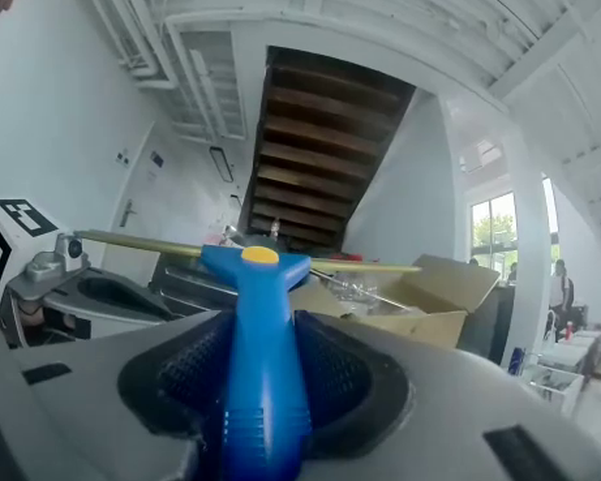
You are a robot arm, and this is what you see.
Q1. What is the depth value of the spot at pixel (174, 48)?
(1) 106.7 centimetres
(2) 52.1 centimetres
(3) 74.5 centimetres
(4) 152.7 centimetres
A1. 1

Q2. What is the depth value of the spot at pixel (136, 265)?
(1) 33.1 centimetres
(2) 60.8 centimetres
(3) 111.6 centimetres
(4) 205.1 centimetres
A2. 4

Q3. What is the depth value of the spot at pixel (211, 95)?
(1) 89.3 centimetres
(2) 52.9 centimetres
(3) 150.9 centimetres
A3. 3

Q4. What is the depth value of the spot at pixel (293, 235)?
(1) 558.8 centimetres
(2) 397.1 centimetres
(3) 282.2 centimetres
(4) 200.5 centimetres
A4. 3

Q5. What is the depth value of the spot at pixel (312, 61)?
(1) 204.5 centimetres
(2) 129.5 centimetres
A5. 2

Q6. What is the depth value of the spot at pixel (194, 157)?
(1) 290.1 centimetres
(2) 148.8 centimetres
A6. 1

